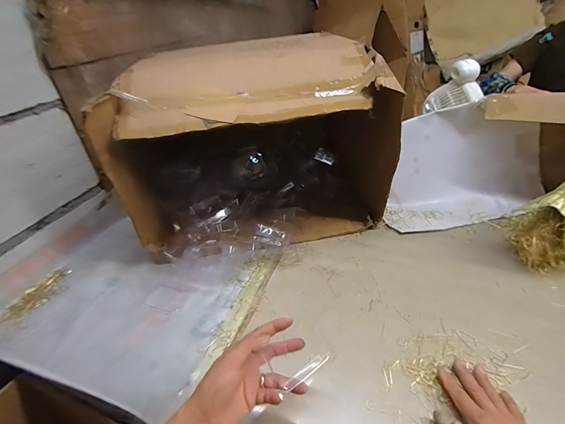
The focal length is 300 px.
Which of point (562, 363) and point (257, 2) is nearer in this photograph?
point (562, 363)

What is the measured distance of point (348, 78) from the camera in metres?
0.612

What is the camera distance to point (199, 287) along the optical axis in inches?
23.99

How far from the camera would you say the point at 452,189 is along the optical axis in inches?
29.87

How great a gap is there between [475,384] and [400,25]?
175.1cm

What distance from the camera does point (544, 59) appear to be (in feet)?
4.010

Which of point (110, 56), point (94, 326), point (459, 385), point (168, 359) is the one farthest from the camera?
point (110, 56)

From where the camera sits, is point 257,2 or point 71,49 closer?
point 71,49

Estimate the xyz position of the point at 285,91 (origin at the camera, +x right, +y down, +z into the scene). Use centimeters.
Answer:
(0.7, -24.4, 60.0)

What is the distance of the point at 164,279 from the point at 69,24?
22.87 inches

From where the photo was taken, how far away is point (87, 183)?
0.751 m

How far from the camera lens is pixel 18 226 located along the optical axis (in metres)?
0.624

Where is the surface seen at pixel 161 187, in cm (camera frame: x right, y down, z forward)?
(-30.6, -6.3, 75.3)

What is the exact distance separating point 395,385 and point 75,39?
0.910 m

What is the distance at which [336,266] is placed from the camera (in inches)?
24.68

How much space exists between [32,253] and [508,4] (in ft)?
8.231

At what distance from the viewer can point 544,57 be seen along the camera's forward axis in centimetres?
121.8

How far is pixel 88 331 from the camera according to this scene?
1.796 ft

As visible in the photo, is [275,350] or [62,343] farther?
[62,343]

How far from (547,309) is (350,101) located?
0.490 meters

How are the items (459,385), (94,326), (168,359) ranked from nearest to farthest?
(459,385), (168,359), (94,326)

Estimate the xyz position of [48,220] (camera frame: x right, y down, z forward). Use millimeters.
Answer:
(-534, 19, 680)

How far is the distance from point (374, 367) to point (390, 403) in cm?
5.1
